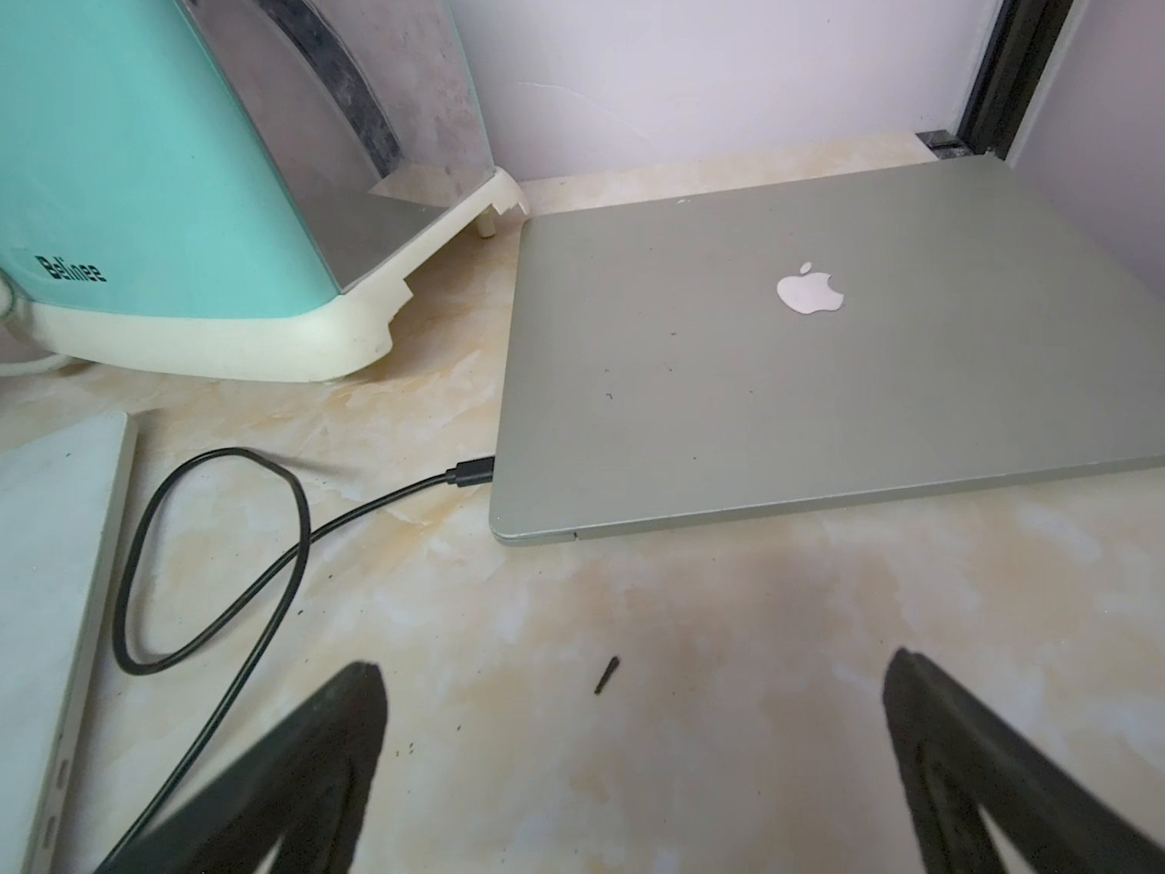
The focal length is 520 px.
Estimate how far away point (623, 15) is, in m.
0.356
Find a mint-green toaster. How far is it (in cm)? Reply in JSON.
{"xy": [113, 152], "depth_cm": 18.7}
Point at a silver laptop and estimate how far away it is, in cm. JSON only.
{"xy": [831, 402], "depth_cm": 23.5}
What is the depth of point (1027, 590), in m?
0.182
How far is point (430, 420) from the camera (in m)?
0.257
